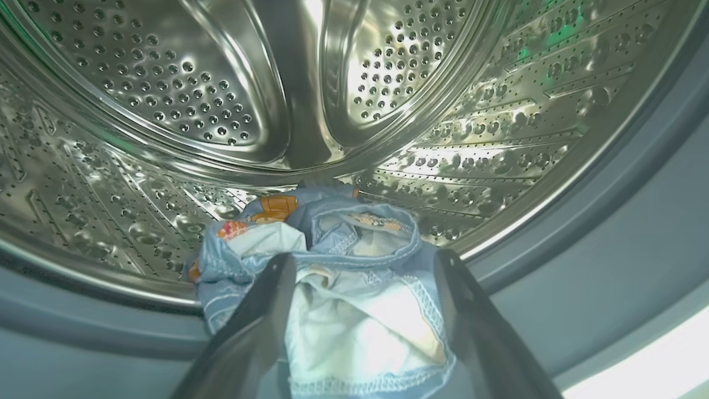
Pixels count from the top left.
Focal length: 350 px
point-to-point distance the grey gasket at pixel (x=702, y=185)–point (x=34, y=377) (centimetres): 24.4
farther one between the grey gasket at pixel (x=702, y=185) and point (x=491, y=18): point (x=491, y=18)
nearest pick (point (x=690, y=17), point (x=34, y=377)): point (x=34, y=377)
